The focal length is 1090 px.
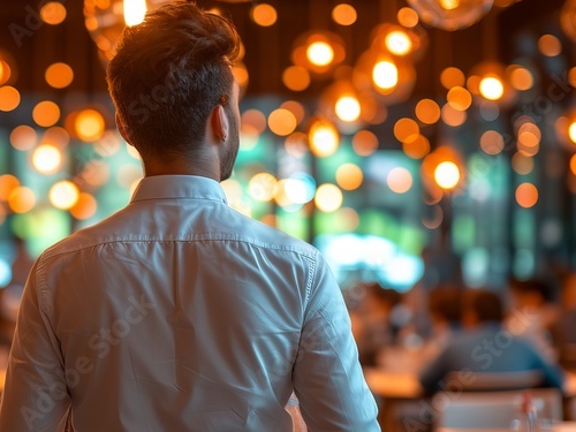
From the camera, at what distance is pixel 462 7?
379 centimetres

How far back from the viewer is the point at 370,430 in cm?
176

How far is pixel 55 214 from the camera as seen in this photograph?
16.5 m

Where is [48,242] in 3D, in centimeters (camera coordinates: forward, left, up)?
(1617, 359, -40)

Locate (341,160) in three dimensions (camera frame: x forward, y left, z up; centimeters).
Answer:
(1690, -82, 85)

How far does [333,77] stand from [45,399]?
40.2ft

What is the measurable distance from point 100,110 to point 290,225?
8523 millimetres

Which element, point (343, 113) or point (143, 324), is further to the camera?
point (343, 113)

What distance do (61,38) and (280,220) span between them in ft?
15.1

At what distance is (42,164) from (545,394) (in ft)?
16.6

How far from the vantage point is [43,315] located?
1741 mm

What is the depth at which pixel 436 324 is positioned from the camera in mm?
7856

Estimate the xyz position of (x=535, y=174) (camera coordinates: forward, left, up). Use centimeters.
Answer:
(1348, -297, 50)

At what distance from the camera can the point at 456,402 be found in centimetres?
476

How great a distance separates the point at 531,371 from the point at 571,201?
6940 millimetres

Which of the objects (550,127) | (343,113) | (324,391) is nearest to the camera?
(324,391)

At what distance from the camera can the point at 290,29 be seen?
1335 centimetres

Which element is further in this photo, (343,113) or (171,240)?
(343,113)

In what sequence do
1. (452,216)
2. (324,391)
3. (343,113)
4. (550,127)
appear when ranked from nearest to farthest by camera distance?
(324,391) → (343,113) → (550,127) → (452,216)

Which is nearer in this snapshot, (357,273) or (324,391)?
(324,391)

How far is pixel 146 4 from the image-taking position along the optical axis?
3.84 metres

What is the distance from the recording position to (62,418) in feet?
5.88

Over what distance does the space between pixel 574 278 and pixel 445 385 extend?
12.8 ft
